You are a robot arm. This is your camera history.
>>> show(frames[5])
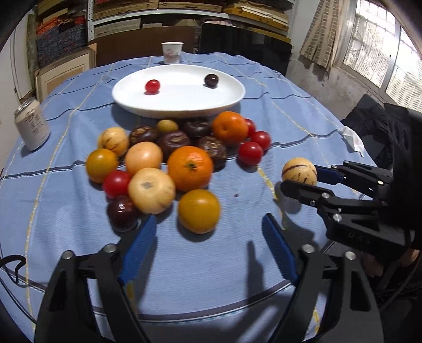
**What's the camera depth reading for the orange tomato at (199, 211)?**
roughly 12.3 centimeters

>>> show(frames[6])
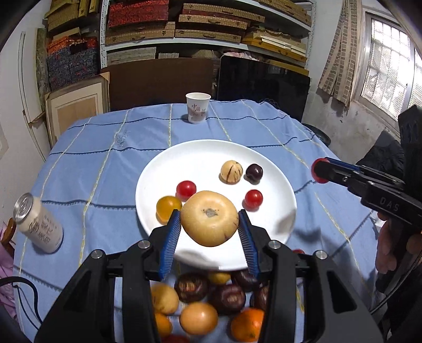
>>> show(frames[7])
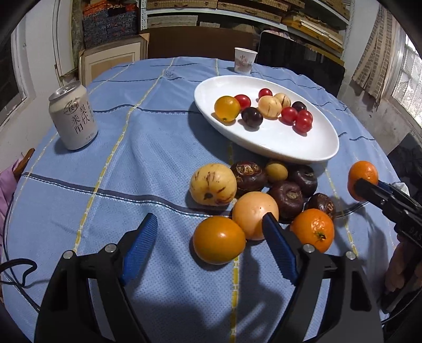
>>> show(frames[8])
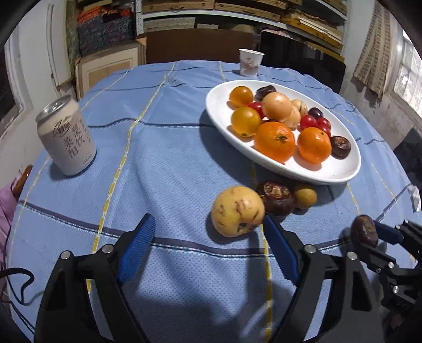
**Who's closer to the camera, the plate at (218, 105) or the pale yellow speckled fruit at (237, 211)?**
the pale yellow speckled fruit

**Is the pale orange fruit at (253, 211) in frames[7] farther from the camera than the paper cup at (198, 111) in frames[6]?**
no

